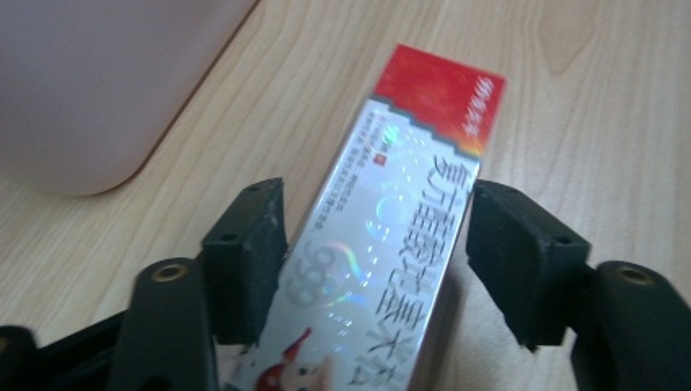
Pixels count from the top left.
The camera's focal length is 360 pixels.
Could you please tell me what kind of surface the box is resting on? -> A light wood-grain surface
Between the carton at (x=391, y=237) and the surface at (x=295, y=25), how much farther out is the latter, in inches? Answer in JSON. -> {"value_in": 2.5}
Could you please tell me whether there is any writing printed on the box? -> Yes, there is writing printed on the box.
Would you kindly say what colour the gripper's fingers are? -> Black
Tell me how far into the scene the surface at (x=522, y=147) sits, measured from the camera. (in inches) Answer in JSON. -> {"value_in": 5.2}
need distance the carton at (x=391, y=237) to the surface at (x=199, y=235)
(in inches) Answer in JSON. -> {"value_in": 2.7}
